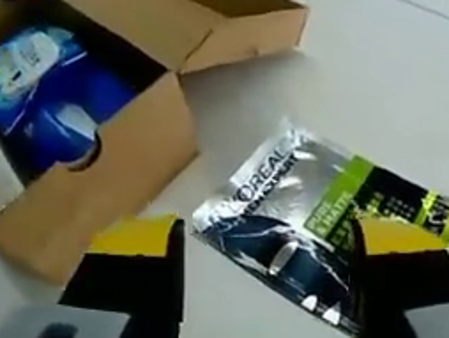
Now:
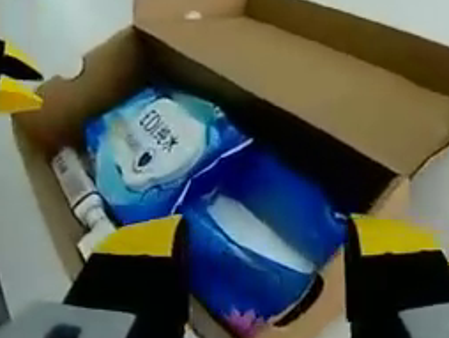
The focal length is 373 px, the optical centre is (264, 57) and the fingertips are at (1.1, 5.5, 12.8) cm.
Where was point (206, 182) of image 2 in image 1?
[51, 85]
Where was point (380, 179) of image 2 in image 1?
[157, 75]
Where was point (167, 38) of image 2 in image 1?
out of view
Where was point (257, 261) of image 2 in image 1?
[73, 135]
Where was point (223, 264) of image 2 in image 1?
[52, 140]
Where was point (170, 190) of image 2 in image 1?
[29, 93]
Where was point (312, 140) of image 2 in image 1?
[132, 57]
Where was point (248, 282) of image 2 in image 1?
[68, 154]
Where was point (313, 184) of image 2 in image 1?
[128, 89]
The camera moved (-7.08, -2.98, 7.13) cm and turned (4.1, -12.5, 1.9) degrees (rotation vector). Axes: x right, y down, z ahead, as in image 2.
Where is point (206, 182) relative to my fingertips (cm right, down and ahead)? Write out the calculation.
In image 1: (51, 85)
Lens distortion: noticeable, but triangulation still works here
Without the rotation = (51, 85) rotated by (-4.1, 12.5, -1.9) degrees = (148, 114)
Disparity in y = 114 - 182 = -68 px
Pixels from centre = 114 - 57 = 57 px
Depth = (focal length * move down - pixels from centre * move ahead) / disparity = (373 * (-2.98) - 57 * 7.13) / (-68) = (-1111.54 - 406.41) / (-68) = -1517.95 / (-68) = 22.3 cm
Right of the camera ~ -3.6 cm
Down from the camera ~ 7.9 cm
Offset = (right, down, depth) - fingertips = (-3.6, 7.9, 22.3) - (1.1, 5.5, 12.8) = (-4.7, 2.4, 9.5) cm
Would closing now pinch that exact spot? no
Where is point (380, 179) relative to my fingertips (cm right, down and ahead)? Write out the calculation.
In image 1: (157, 75)
Lens distortion: too large to triangulate
Depth by eye ~ 17.2 cm
Right of the camera ~ 5.8 cm
Down from the camera ~ 6.1 cm
Offset = (right, down, depth) - fingertips = (5.8, 6.1, 17.2) - (1.1, 5.5, 12.8) = (4.7, 0.6, 4.4) cm
Would closing now pinch that exact spot? no
